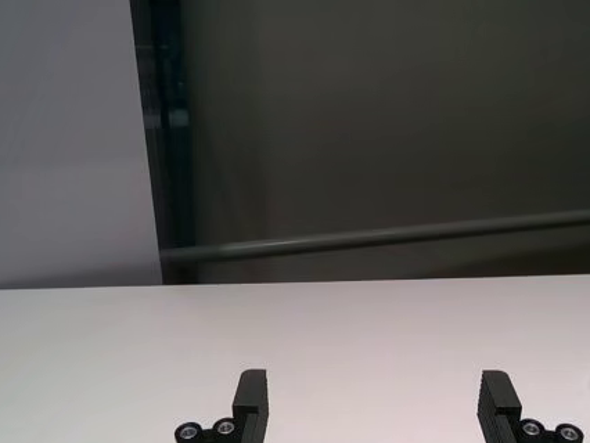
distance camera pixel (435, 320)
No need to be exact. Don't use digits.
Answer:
Forty-three centimetres
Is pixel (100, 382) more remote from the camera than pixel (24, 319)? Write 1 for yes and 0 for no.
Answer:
0
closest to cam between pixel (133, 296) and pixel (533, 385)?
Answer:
Pixel (533, 385)
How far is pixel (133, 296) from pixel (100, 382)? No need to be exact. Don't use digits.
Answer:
Thirteen centimetres
